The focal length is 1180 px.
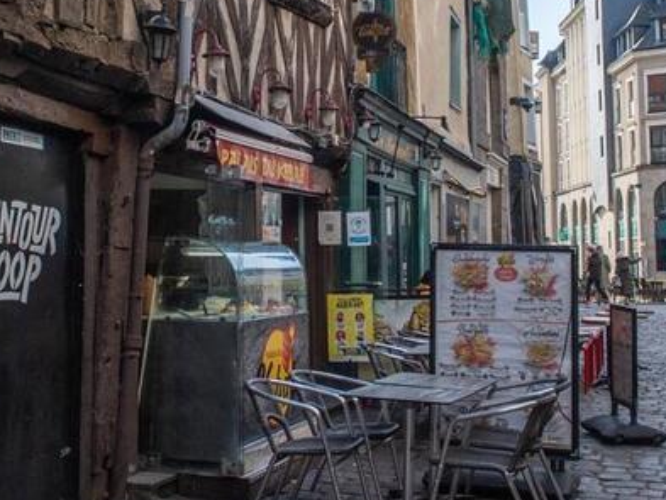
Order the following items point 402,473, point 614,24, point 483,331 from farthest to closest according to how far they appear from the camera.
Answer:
1. point 614,24
2. point 483,331
3. point 402,473

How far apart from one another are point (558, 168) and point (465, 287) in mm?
56936

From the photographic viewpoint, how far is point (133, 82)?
6395 millimetres

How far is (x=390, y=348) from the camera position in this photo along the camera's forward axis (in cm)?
872

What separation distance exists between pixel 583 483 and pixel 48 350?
325cm

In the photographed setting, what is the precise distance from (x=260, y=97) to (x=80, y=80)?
116 inches

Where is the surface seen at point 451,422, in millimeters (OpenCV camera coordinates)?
(580, 848, 6034)

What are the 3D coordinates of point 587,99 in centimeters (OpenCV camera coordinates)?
(1216, -729, 5753)

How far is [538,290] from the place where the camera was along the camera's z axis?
25.0ft

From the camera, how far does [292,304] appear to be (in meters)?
7.73

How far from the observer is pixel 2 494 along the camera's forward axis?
572cm

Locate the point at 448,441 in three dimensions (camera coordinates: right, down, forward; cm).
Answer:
(56, 93, 598)

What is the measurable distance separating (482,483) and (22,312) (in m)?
2.83

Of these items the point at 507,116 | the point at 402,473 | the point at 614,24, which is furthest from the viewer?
the point at 614,24

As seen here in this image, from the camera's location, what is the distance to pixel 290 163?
842 centimetres

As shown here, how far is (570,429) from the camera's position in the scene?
7.77 metres

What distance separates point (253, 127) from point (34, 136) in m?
2.14

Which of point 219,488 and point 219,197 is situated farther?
point 219,197

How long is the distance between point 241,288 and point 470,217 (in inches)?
479

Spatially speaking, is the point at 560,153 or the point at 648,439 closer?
the point at 648,439

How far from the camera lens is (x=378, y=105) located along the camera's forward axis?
465 inches

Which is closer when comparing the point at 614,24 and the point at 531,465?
the point at 531,465

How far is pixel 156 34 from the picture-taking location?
657 cm
